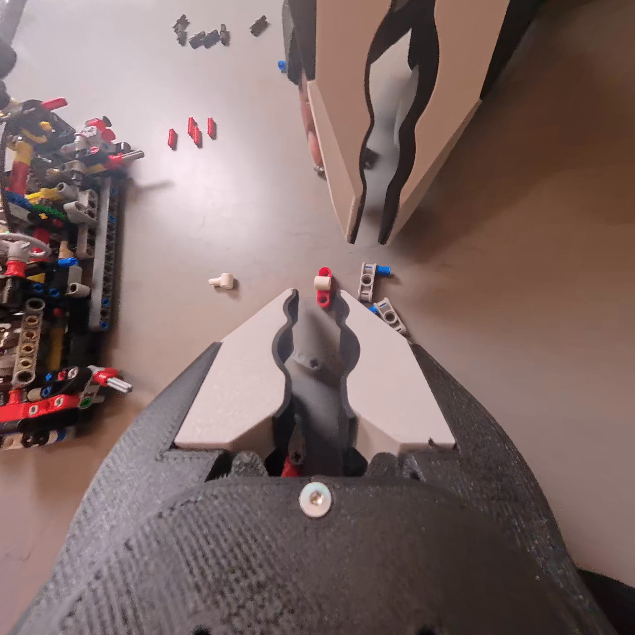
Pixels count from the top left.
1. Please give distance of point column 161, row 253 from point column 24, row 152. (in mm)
104
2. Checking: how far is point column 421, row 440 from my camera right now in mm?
64
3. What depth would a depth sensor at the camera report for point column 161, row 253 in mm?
188
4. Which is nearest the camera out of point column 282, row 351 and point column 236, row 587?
point column 236, row 587
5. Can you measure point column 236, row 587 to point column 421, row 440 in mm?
46
